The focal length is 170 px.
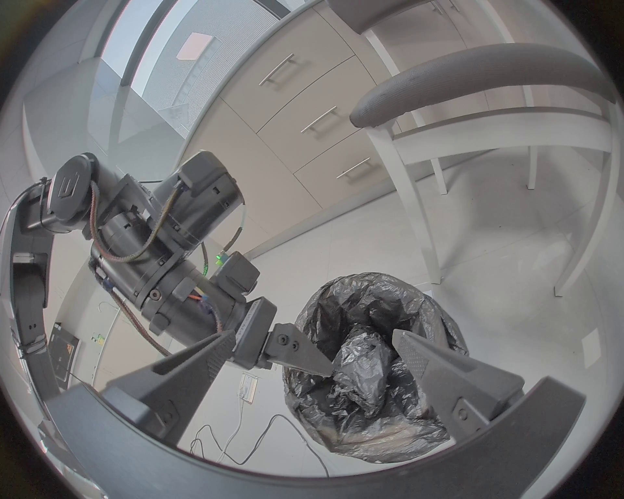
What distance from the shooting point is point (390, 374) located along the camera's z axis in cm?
18.9

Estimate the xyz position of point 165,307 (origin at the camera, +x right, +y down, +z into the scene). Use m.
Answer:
(-0.100, 0.039, 0.089)

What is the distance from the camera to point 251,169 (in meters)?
0.679

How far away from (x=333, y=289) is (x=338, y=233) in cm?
54.9

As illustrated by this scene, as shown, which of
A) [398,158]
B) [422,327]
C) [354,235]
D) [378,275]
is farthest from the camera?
[354,235]

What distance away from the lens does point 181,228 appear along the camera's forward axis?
0.103 metres

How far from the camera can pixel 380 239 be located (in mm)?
611

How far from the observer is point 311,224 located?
95.0cm

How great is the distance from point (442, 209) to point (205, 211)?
2.197 feet

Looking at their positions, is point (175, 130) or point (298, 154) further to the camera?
point (175, 130)

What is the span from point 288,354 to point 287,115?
0.679 metres

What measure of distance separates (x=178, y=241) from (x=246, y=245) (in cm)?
105.3

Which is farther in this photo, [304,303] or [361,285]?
[304,303]

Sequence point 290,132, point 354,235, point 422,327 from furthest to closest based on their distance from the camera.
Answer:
point 354,235, point 290,132, point 422,327

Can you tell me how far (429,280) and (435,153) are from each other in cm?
36.1

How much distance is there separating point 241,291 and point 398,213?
658 mm

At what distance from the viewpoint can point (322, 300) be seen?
284mm

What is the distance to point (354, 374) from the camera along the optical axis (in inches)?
7.33

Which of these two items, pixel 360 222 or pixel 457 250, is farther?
pixel 360 222

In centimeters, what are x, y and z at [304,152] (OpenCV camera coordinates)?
(-3.1, -37.9, 60.1)

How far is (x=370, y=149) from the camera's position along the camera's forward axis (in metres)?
0.555

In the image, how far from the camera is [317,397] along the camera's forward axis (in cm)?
19.2

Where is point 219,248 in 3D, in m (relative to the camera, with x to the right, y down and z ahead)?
(-0.666, -0.007, 1.115)
